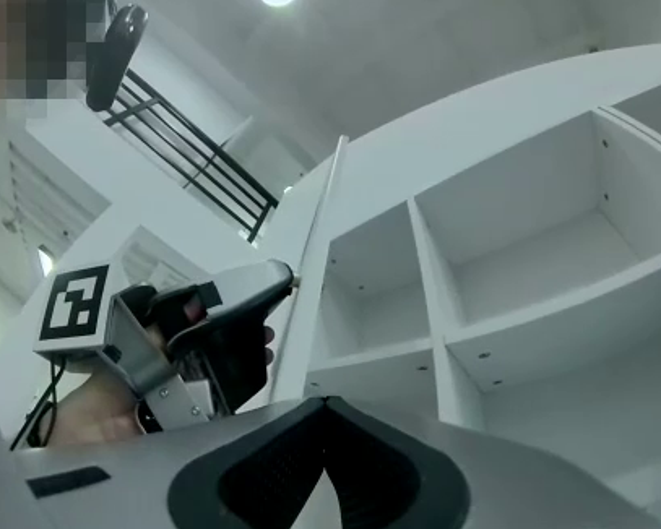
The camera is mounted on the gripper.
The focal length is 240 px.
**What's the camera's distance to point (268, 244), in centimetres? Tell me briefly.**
Point (268, 244) has a depth from the camera of 175.4cm.

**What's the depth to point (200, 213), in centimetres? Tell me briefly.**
The camera sees point (200, 213) at a depth of 157.0cm.

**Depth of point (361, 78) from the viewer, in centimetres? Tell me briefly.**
Measured from the camera, point (361, 78) is 348.7cm away.

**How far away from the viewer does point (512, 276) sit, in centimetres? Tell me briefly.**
The picture puts point (512, 276) at a depth of 46.1cm.

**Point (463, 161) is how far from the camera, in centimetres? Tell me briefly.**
Point (463, 161) sits 83.6cm from the camera.

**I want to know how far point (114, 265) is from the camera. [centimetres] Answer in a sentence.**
From where the picture was taken, point (114, 265) is about 13.2cm away.

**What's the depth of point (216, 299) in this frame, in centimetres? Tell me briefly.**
In camera coordinates, point (216, 299) has a depth of 15.5cm.

